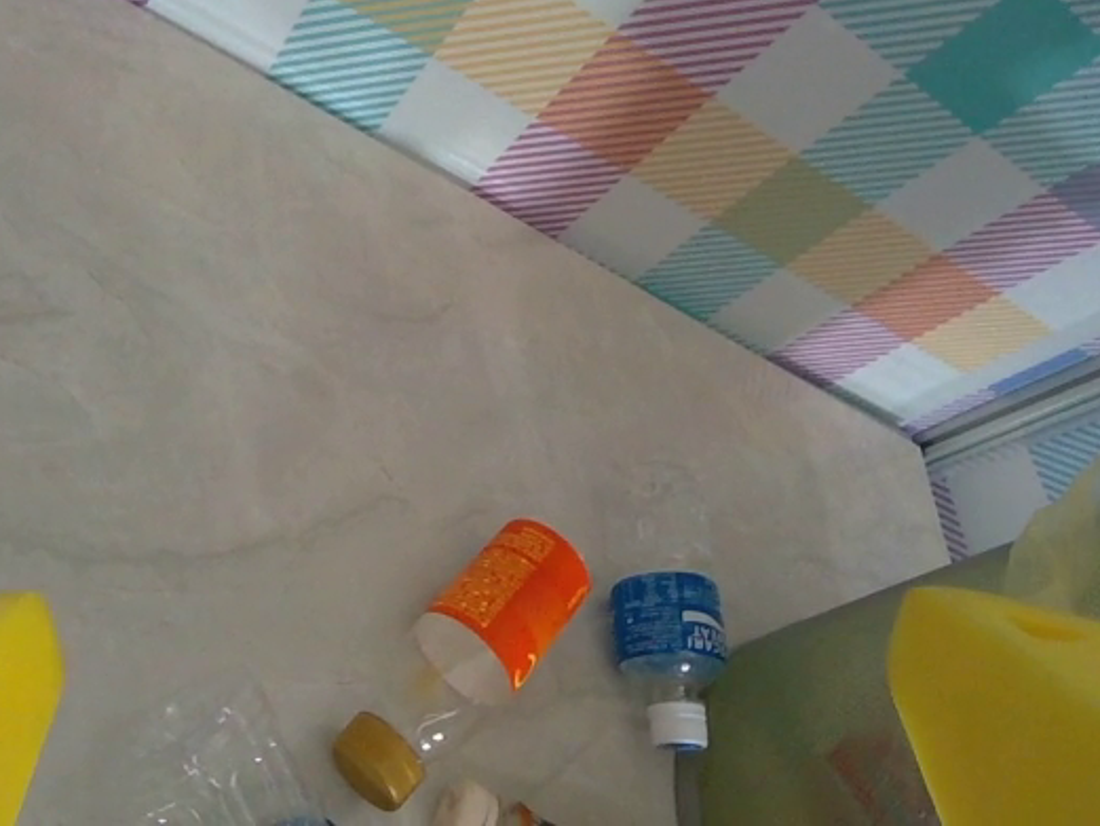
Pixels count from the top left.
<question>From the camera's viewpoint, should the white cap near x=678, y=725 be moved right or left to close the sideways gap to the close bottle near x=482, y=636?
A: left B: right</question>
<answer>A</answer>
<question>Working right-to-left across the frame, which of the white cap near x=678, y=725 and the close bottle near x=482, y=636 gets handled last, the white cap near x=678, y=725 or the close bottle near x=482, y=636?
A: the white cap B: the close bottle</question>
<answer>B</answer>
